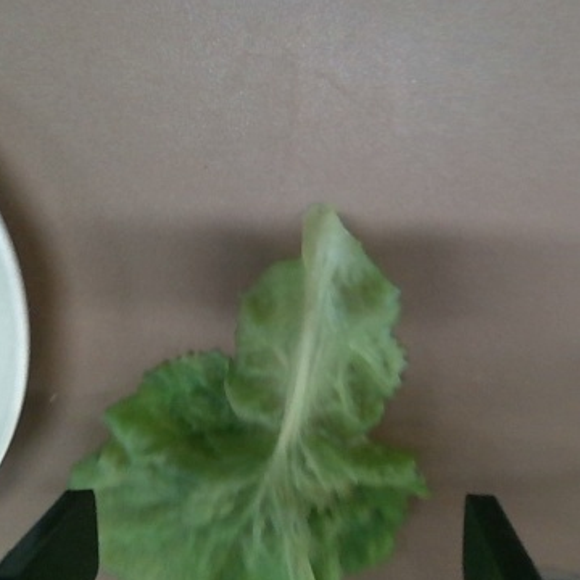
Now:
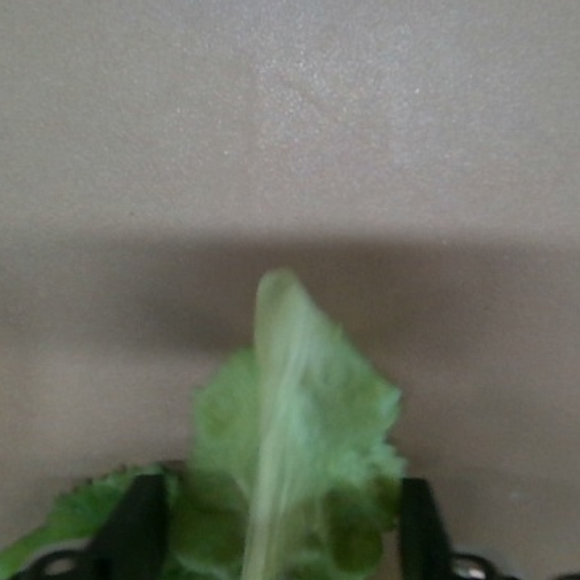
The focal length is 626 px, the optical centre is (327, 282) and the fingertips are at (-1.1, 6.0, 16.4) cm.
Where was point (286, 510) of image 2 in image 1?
[319, 368]
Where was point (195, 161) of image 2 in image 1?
[252, 130]
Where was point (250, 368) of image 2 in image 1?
[291, 271]
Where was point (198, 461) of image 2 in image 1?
[245, 344]
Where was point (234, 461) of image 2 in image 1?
[275, 339]
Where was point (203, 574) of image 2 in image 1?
[253, 420]
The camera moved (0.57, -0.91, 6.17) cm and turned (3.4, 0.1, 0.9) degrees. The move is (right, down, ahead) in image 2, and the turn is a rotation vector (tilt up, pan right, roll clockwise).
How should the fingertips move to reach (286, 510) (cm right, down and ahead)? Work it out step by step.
Same point in image 1: (319, 368)
Lens distortion: small
With the camera's turn undone = (319, 368) rotated by (-3.4, -0.1, -0.9) degrees = (319, 406)
Disparity in y = 406 - 510 = -104 px
Pixels from centre = 406 - 282 = 124 px
Depth = (focal length * move down - pixels from centre * move ahead) / disparity = (626 * (-0.91) - 124 * 6.17) / (-104) = (-569.66 - 765.08) / (-104) = -1334.74 / (-104) = 12.8 cm
Right of the camera = (x - centre x) * depth / focal length = (286 - 327) * 12.8 / 626 = -0.8 cm
Down from the camera = (y - centre y) * depth / focal length = (510 - 282) * 12.8 / 626 = 4.7 cm
Offset = (right, down, depth) - fingertips = (-0.8, 4.7, 12.8) - (-1.1, 6.0, 16.4) = (0.3, -1.3, -3.6) cm
Is that point where the fingertips would close? maybe
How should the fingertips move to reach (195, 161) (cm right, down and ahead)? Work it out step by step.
Same point in image 1: (252, 130)
Lens distortion: small
With the camera's turn undone = (252, 130) rotated by (-3.4, -0.1, -0.9) degrees = (250, 170)
Disparity in x = 250 - 195 = 55 px
Pixels from centre = 250 - 327 = -77 px
Depth = (focal length * move right - pixels from centre * move ahead) / disparity = (626 * 0.57 - (-77) * 6.17) / 55 = (356.82 - (-475.09)) / 55 = 831.91 / 55 = 15.1 cm
Right of the camera = (x - centre x) * depth / focal length = (195 - 327) * 15.1 / 626 = -3.2 cm
Down from the camera = (y - centre y) * depth / focal length = (161 - 282) * 15.1 / 626 = -2.9 cm
Offset = (right, down, depth) - fingertips = (-3.2, -2.9, 15.1) - (-1.1, 6.0, 16.4) = (-2.1, -8.9, -1.3) cm
Is that point where the fingertips would close? no
